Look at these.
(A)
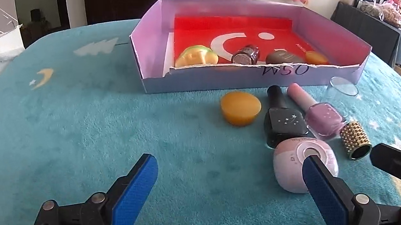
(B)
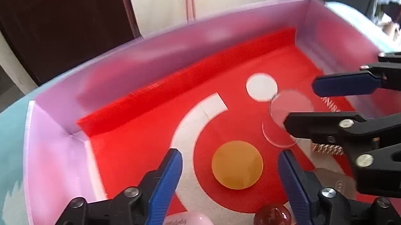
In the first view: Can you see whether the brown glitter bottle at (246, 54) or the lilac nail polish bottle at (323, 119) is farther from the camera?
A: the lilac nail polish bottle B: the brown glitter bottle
B

